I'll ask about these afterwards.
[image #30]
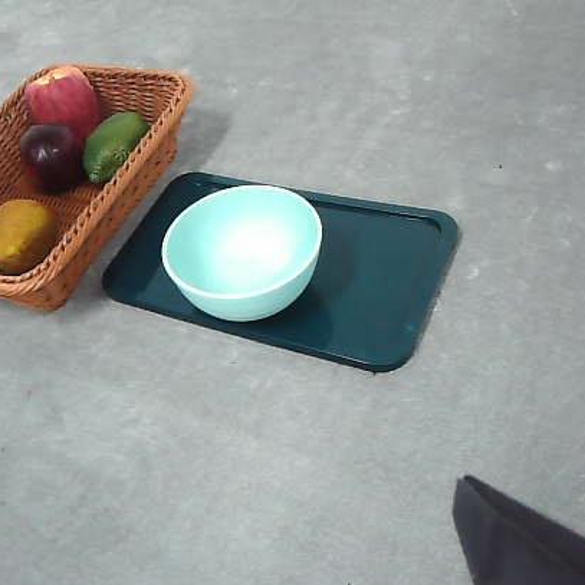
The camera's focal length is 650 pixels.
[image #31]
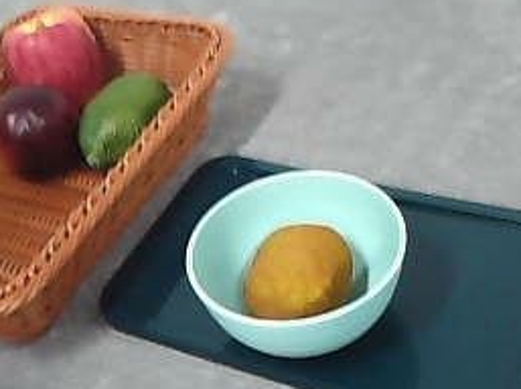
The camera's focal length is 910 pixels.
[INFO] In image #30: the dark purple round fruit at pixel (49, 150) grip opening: 5.0 cm
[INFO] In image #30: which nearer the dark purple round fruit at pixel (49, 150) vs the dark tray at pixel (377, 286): the dark tray
